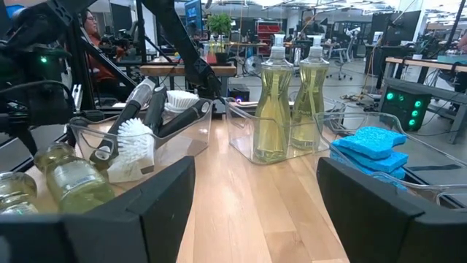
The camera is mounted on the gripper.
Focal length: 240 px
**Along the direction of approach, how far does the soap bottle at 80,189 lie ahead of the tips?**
15.0 centimetres.

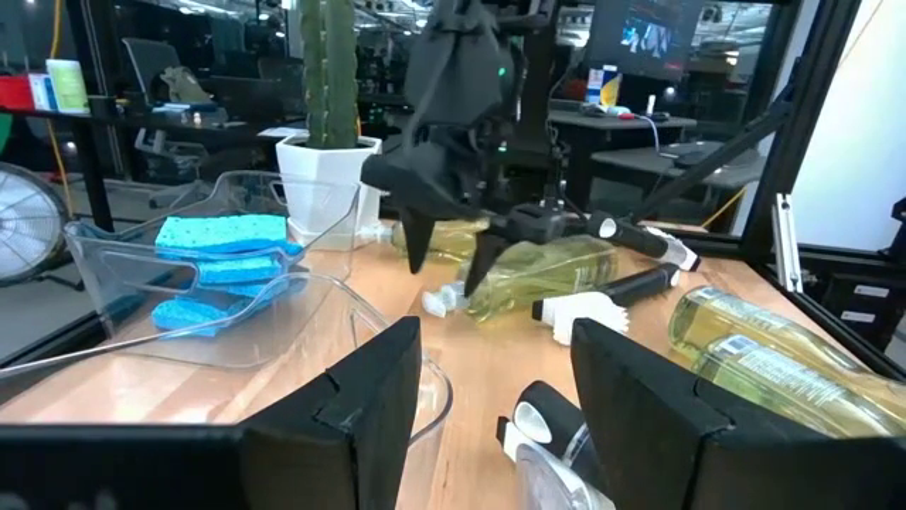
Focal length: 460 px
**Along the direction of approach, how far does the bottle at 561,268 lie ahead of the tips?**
38.8 centimetres.

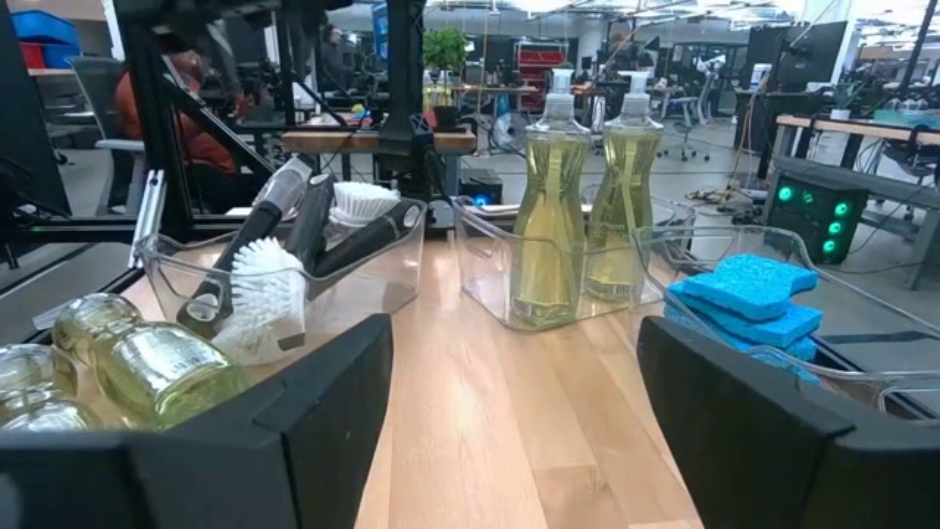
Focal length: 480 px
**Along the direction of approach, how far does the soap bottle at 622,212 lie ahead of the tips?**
41.4 centimetres.

